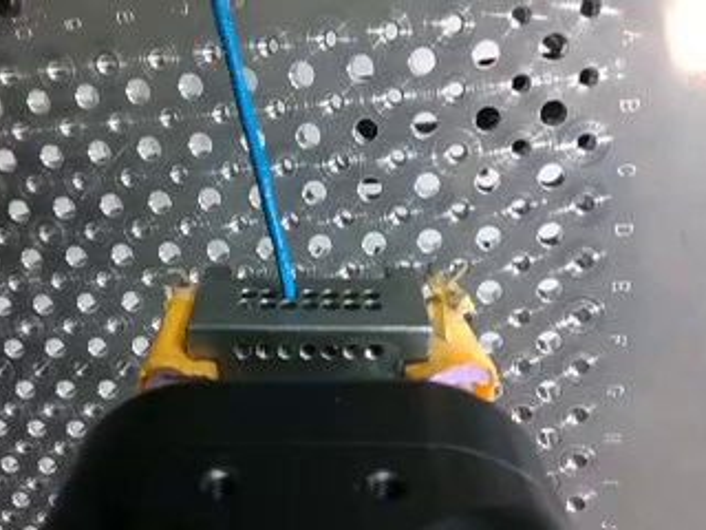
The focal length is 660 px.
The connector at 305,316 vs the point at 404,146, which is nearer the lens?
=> the connector at 305,316
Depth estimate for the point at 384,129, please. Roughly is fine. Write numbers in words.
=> nine inches
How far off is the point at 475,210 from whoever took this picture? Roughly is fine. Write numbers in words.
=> nine inches
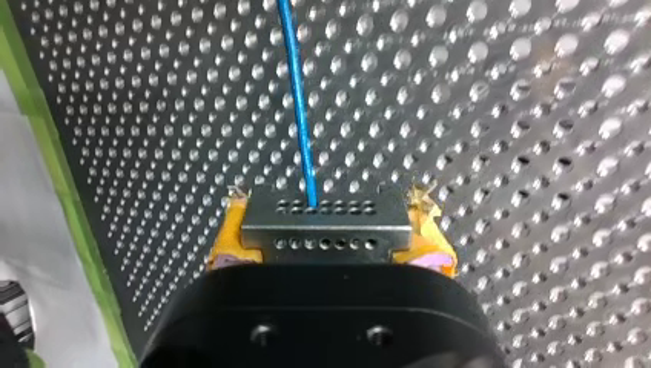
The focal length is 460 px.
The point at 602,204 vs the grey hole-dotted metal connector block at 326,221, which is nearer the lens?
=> the grey hole-dotted metal connector block at 326,221
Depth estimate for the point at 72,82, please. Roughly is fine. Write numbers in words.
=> sixteen inches
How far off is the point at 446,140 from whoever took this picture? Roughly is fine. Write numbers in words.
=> ten inches
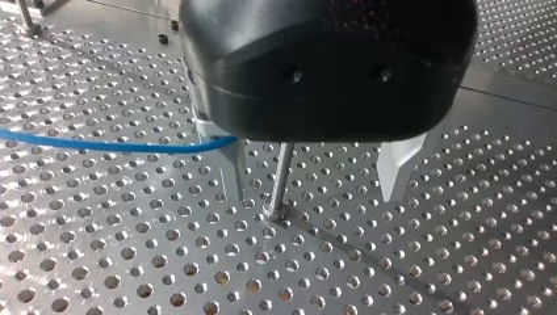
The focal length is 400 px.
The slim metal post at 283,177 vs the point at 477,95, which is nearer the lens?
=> the slim metal post at 283,177
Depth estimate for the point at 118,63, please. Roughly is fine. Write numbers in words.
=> fifteen inches
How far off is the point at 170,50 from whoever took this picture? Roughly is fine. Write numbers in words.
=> sixteen inches
